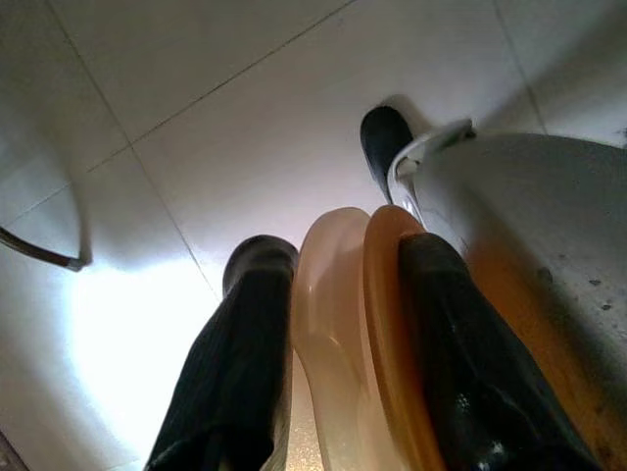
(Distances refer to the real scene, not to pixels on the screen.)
Euclidean the spot at pixel (204, 125)–the spot at pixel (80, 100)	21.2 centimeters
greater camera distance (the spot at pixel (209, 106), the spot at pixel (155, 285))	The spot at pixel (155, 285)
depth of the spot at pixel (390, 126)	52.8 centimeters
viewer distance to the spot at pixel (110, 83)	59.9 centimeters
sensor-to-spot at pixel (204, 125) distance	58.9 centimeters
Distance (the spot at pixel (390, 126), the spot at pixel (155, 285))	47.3 centimeters
